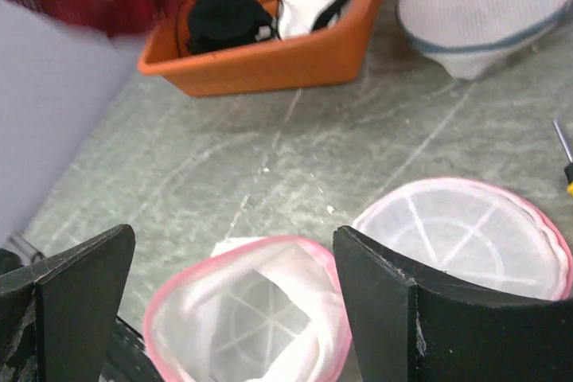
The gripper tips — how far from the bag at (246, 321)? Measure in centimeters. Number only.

24.5

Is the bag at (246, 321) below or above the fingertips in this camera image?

below

